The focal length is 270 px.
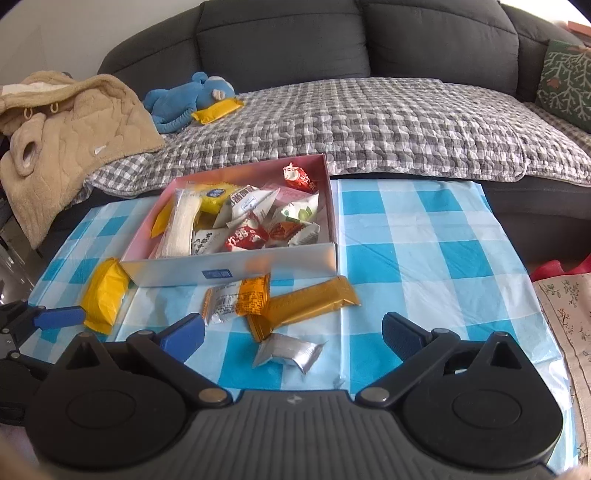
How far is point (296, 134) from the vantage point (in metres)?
0.427

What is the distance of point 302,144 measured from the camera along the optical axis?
0.419 m

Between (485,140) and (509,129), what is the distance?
8.5 cm

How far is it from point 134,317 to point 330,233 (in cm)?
24.7

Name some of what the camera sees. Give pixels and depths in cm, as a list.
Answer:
- blue-and-white checked cloth (406, 258): 28.0 cm
- blue plush toy (188, 98): 65.2 cm
- dark sofa (369, 48): 70.5 cm
- white box (280, 264): 27.0 cm
- long gold bar (306, 304): 24.7 cm
- small silver packet (290, 352): 20.2 cm

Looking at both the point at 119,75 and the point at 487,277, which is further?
the point at 119,75

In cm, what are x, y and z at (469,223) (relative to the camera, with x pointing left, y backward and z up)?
(-22.7, -30.1, 3.6)

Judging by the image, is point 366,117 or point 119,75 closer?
point 366,117

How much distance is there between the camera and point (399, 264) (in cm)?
27.6

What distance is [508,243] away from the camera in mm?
268

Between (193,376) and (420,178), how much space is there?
1.391 feet

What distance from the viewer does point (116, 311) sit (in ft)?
0.926

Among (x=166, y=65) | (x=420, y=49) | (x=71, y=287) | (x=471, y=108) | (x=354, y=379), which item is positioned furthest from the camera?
(x=166, y=65)

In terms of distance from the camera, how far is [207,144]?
47.8cm

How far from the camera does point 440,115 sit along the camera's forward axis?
1.306ft

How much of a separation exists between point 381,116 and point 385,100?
10.1cm

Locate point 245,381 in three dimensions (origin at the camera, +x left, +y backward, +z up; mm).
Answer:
(40, -210, -110)

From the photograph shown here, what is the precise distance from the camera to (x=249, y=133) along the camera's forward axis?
46.0 centimetres
